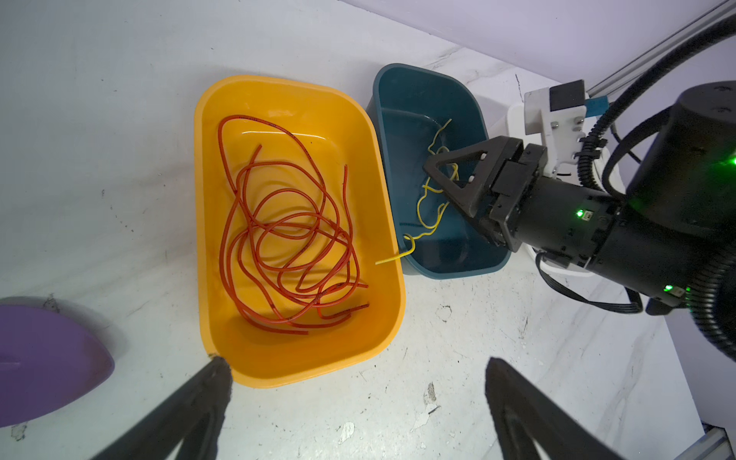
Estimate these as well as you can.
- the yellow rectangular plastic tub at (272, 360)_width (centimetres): 16.4
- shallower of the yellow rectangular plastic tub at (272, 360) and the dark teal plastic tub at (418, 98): yellow rectangular plastic tub
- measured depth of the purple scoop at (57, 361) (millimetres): 182
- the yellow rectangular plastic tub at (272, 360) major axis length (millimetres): 245
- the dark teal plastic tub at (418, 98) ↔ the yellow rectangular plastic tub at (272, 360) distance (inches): 14.1
